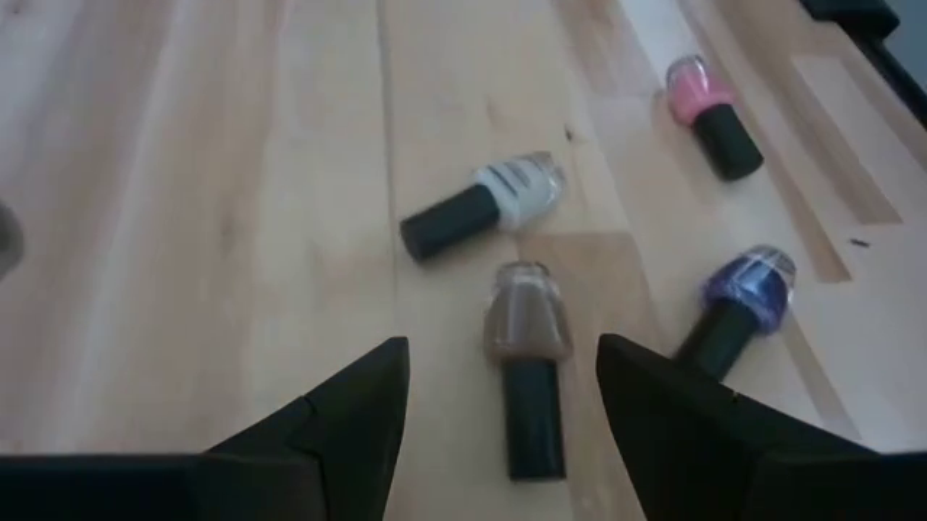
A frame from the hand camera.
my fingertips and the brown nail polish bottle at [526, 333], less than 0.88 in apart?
No

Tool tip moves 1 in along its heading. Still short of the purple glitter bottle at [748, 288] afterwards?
Yes

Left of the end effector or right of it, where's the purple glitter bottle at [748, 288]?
Right

